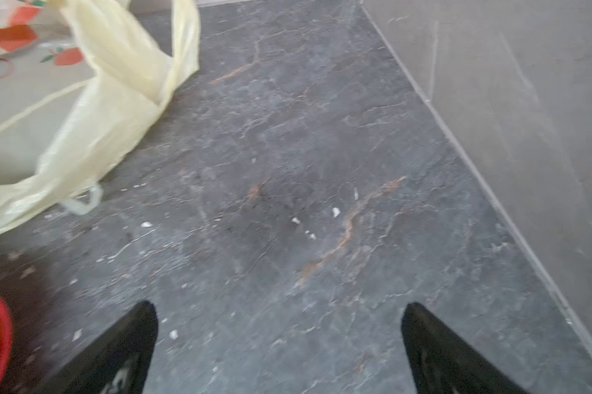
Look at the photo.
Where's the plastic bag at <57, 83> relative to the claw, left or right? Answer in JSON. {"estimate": "left"}
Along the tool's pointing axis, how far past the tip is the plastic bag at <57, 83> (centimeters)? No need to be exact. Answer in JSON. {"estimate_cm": 30}
